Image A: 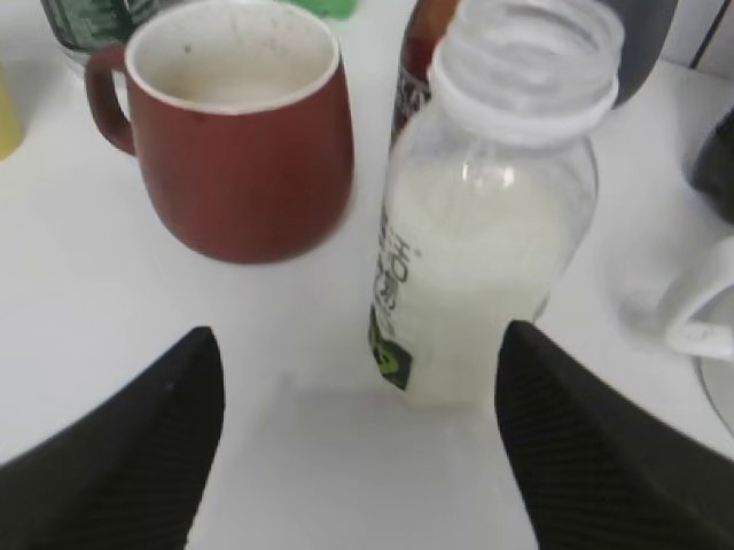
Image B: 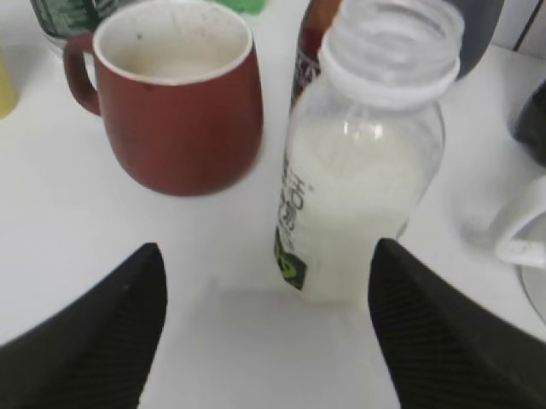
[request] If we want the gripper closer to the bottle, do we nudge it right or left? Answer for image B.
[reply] right
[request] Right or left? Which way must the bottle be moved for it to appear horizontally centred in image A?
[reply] left
